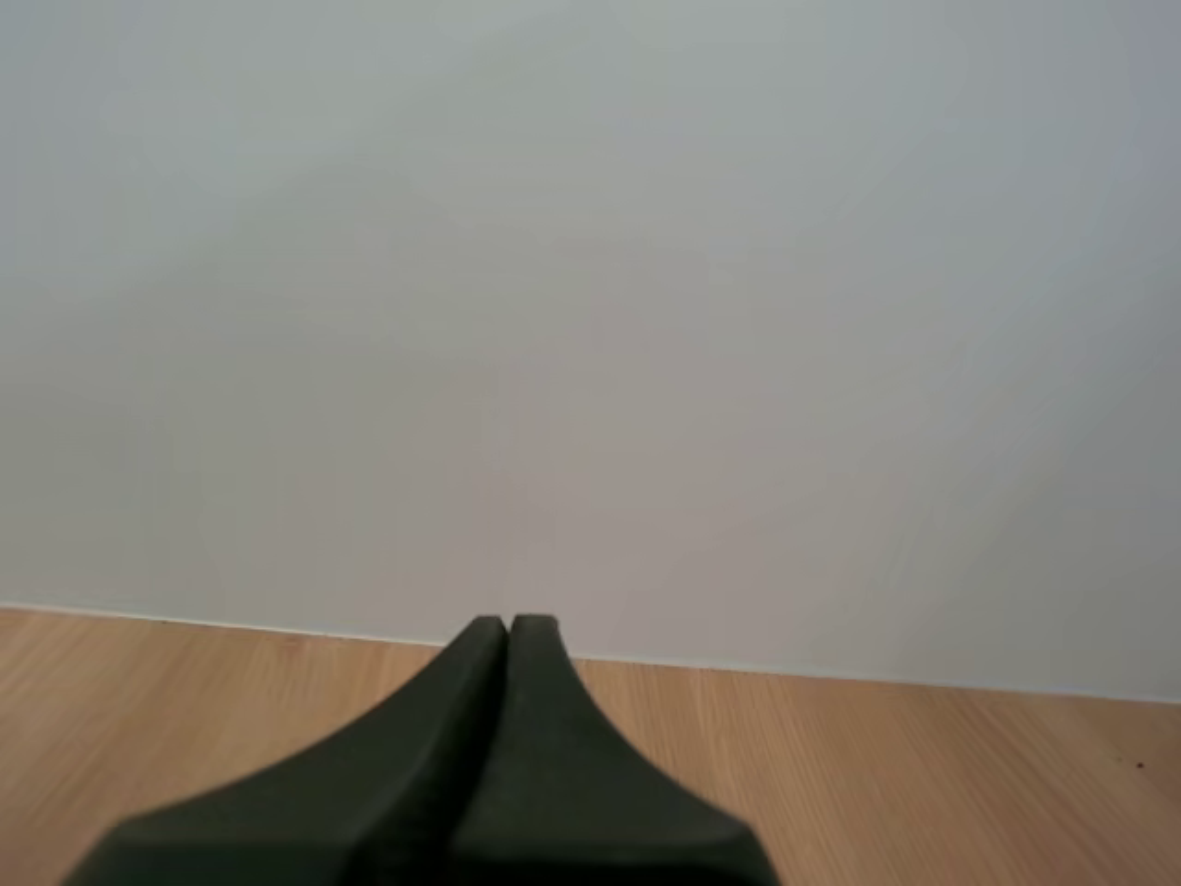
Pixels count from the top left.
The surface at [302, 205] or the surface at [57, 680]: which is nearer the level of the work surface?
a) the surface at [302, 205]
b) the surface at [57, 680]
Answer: b
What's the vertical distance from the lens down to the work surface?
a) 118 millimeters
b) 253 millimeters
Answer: b
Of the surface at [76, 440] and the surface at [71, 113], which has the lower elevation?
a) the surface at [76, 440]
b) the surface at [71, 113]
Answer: a
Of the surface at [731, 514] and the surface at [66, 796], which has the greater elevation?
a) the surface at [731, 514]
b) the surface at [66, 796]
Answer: a
